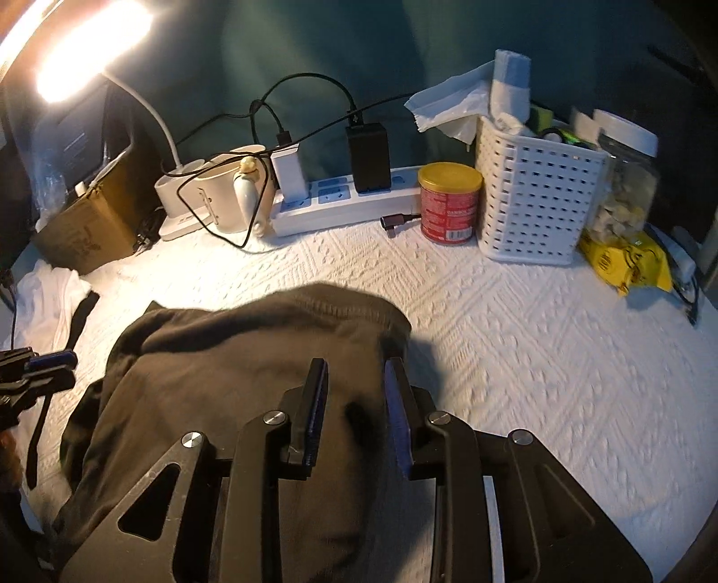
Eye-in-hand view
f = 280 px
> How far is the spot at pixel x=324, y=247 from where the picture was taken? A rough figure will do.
About 10 in from the camera.
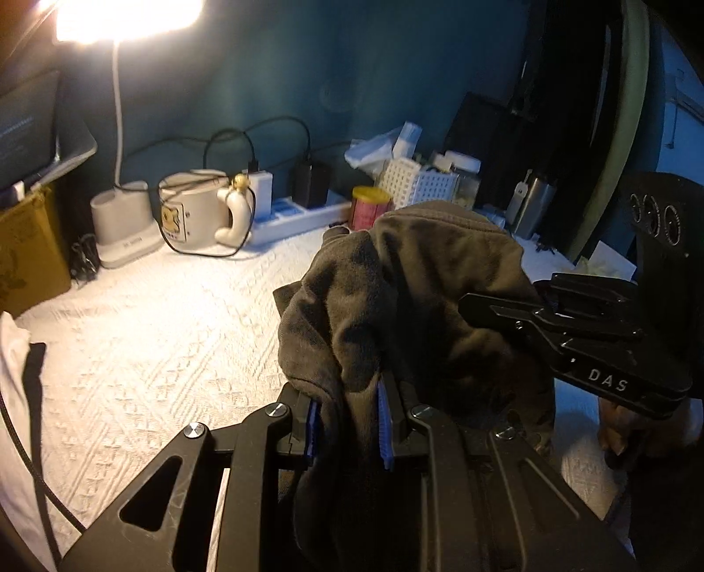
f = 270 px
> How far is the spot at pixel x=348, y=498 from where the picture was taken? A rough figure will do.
About 4 in from the camera.
